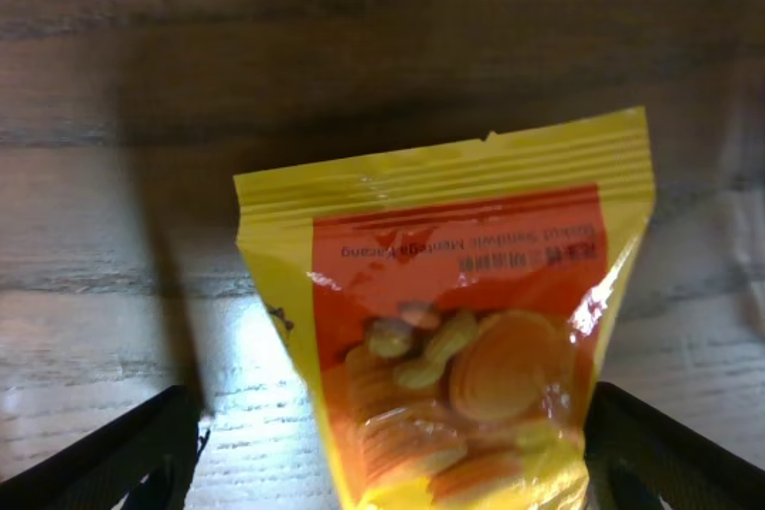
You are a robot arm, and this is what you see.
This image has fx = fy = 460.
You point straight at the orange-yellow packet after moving 9 millimetres to the right and 41 millimetres up.
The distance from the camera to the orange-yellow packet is 71 millimetres.
